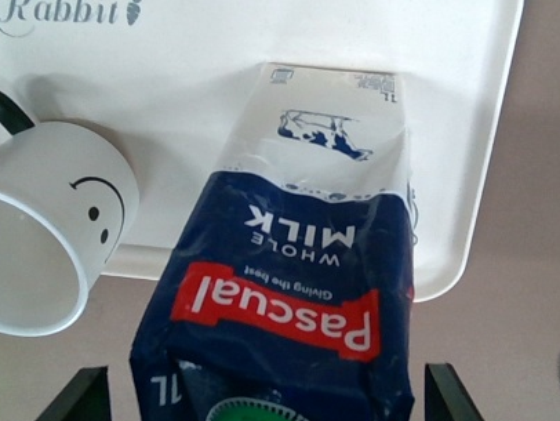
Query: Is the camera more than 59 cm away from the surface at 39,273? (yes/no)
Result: no
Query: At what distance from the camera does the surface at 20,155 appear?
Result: About 27.6 cm from the camera.
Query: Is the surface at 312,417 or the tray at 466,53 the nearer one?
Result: The surface at 312,417 is nearer the lens.
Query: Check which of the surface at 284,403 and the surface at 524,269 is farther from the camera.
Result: Farther: the surface at 524,269
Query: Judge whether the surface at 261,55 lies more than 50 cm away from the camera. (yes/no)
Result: no
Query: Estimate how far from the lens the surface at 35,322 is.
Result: It's 29.1 cm away.
